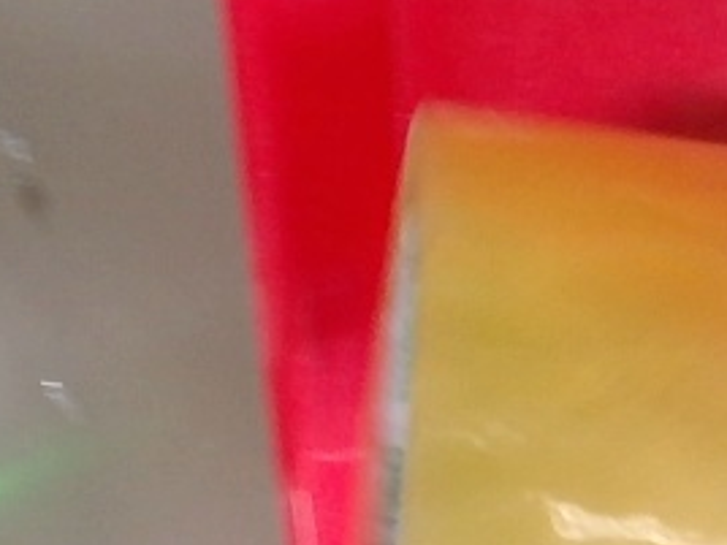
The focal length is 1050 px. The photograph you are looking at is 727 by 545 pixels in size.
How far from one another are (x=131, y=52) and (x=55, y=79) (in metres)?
0.07

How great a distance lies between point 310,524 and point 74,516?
350 millimetres

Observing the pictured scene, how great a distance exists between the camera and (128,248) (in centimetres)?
41.2

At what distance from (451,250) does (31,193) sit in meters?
0.40

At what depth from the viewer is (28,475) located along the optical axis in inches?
25.66

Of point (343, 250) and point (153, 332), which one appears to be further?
point (153, 332)

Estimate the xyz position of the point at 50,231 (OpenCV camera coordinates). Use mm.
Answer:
(-132, -17, 480)

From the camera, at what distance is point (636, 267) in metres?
0.11

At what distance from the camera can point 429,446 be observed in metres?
0.10

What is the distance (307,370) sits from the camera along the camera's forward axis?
264mm

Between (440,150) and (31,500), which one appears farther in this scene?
(31,500)

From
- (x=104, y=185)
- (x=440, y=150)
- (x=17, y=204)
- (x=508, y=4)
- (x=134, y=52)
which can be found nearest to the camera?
(x=440, y=150)

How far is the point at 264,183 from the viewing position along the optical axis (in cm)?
24.2

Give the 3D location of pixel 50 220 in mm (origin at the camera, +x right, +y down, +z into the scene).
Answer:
(-131, -22, 475)

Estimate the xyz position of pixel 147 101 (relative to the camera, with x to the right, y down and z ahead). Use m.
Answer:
(-0.069, -0.056, 0.359)

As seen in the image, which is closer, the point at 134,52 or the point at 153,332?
the point at 134,52

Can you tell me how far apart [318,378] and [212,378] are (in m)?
0.13

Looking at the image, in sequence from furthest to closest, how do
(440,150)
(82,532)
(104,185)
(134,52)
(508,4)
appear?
(82,532), (104,185), (134,52), (508,4), (440,150)

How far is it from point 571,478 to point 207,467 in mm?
327

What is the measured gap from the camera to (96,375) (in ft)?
1.61

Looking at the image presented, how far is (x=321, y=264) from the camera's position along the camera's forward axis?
0.25 meters

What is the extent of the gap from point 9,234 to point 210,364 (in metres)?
0.19

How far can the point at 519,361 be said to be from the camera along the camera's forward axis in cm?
10.8
